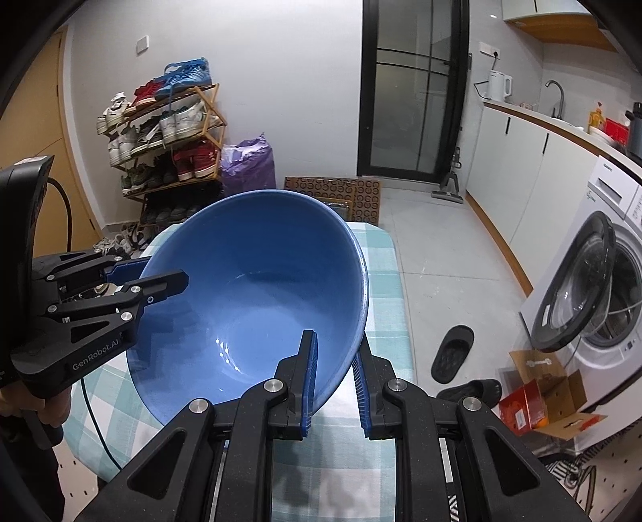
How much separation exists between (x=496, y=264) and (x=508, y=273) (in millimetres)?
90

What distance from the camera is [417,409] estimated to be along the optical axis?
0.214 ft

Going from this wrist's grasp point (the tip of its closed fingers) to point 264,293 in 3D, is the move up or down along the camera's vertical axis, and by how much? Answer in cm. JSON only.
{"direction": "up", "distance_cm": 2.3}

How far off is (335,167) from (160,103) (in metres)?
0.933

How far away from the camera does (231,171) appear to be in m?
0.827

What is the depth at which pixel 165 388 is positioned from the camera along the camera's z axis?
12.5cm

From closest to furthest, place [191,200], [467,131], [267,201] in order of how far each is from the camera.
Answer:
[267,201], [191,200], [467,131]

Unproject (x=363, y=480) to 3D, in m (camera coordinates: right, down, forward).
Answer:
(0.040, 0.260, 0.237)

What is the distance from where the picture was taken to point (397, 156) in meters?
1.688

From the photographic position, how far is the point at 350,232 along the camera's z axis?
0.141 m

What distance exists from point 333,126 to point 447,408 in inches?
47.41

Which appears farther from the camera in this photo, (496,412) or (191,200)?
(191,200)

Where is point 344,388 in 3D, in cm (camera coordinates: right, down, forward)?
(1.8, 16.0, 33.6)

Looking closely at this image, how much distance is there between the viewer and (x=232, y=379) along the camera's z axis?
0.549 feet

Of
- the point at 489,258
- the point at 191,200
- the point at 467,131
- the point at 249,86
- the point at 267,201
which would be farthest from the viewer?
the point at 467,131

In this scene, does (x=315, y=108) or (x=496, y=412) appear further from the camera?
(x=315, y=108)

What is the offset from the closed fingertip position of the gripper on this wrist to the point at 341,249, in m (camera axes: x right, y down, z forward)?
(0.005, -0.054, 0.021)

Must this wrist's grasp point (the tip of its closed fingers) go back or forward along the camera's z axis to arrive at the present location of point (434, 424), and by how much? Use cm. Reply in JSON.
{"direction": "back", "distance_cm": 7.1}

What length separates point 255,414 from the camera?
2.51 inches

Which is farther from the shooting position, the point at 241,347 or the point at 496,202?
the point at 496,202

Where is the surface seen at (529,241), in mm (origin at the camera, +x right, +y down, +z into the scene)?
(1044, -194, 986)

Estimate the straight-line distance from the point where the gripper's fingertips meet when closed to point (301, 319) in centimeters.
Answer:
6.7

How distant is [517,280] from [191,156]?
178.1 cm

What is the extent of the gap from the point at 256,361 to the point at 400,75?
6.151 feet

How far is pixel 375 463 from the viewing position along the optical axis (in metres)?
0.253

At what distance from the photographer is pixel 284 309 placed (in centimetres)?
19.9

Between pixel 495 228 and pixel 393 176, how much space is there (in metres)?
0.883
